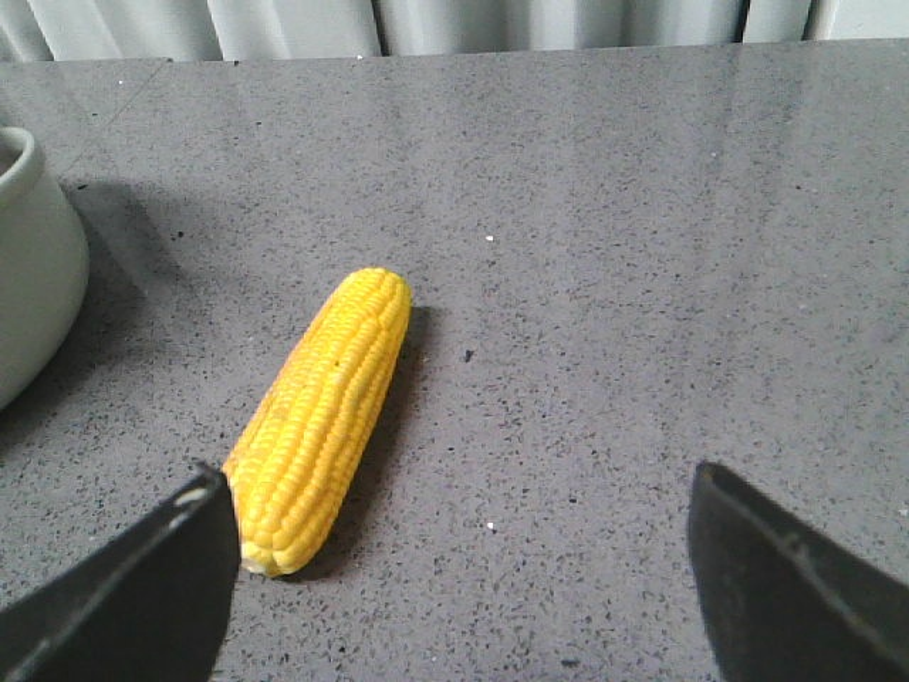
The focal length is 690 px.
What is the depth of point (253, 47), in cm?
63.6
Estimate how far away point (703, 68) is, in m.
0.54
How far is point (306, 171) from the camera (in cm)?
50.2
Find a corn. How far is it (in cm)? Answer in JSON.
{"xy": [291, 462], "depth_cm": 27.2}
